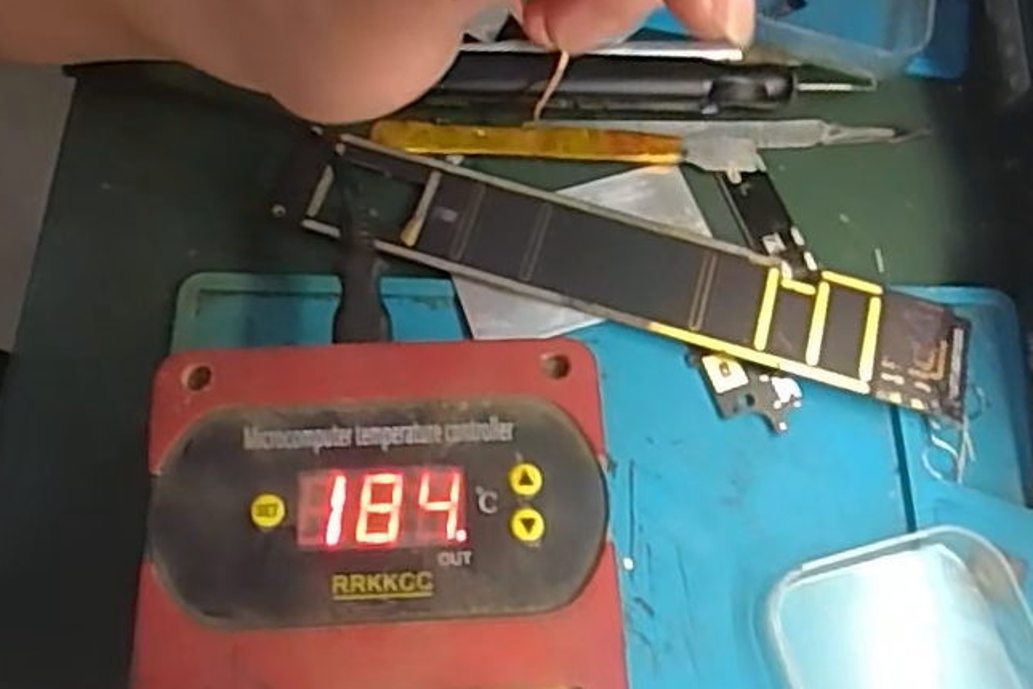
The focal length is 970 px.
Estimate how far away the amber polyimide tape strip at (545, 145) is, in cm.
30.7
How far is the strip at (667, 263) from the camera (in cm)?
28.9
